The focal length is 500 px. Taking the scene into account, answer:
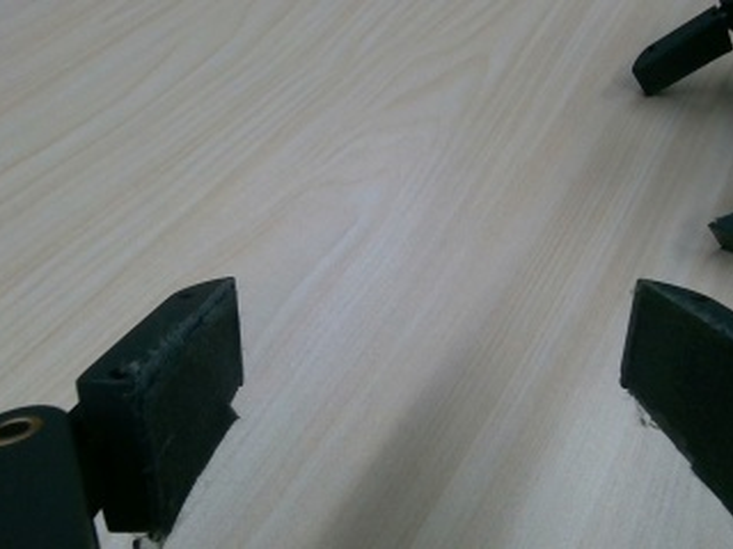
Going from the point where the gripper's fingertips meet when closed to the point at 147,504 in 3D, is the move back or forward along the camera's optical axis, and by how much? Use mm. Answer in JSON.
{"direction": "back", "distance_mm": 45}

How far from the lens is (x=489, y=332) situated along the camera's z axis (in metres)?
0.180

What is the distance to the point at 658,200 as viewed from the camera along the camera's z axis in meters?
0.212

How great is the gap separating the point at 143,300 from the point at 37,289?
4.1 cm

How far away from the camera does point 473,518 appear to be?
149 mm

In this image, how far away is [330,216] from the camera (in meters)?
0.207

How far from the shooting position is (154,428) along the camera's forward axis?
6.7 centimetres

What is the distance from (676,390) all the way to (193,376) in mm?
78

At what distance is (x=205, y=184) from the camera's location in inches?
8.54

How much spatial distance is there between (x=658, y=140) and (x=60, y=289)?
0.267 meters

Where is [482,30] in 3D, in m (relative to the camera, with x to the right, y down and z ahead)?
(0.065, -0.137, 0.275)

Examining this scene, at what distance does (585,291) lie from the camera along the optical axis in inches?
7.42

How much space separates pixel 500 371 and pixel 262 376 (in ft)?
0.271

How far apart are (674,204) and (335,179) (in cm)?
14.9

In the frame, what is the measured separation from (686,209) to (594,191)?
0.131 feet

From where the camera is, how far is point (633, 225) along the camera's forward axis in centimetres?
20.5

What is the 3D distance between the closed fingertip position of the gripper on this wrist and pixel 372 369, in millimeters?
67

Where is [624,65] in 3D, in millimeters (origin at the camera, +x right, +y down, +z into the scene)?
(139, -113, 260)

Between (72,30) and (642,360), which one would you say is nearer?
(642,360)

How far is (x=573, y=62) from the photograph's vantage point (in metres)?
0.261

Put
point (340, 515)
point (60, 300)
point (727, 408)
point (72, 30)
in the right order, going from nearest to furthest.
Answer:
point (727, 408) → point (340, 515) → point (60, 300) → point (72, 30)

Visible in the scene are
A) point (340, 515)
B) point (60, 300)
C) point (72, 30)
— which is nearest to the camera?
point (340, 515)

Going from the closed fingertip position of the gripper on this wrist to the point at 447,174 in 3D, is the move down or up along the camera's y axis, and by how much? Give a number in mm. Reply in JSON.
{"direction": "up", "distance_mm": 52}

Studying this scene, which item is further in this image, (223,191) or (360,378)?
(223,191)

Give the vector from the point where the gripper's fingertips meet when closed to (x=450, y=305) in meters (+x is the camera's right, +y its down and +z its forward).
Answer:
(0.017, 0.004, 0.073)

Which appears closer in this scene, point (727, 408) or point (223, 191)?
point (727, 408)

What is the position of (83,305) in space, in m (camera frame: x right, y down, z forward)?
(-0.104, 0.011, 0.187)
